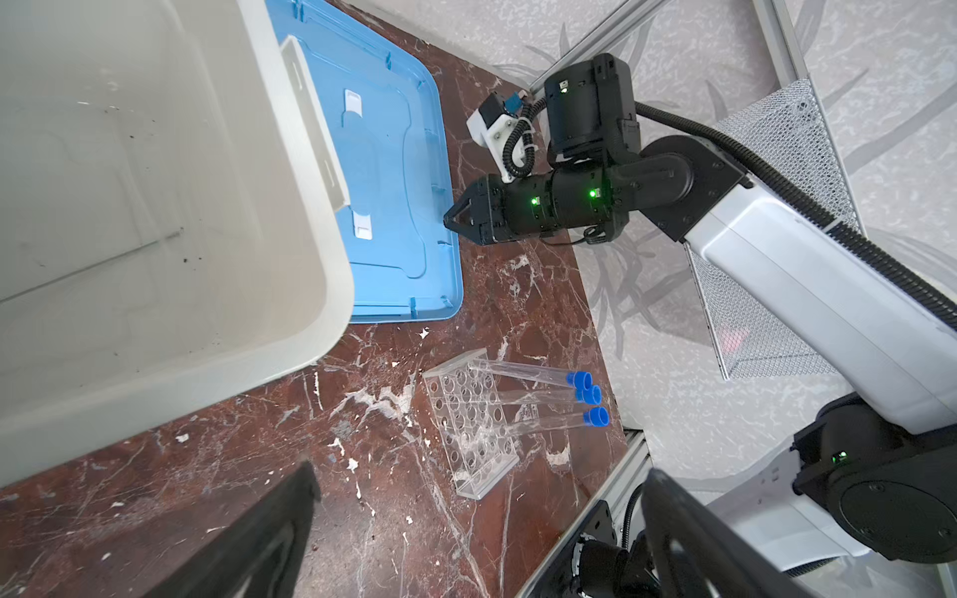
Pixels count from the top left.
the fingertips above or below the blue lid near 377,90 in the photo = Below
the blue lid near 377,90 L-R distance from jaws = 4.6 inches left
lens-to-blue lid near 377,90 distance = 16.2 inches
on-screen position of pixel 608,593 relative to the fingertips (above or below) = Below
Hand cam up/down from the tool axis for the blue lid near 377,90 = Up
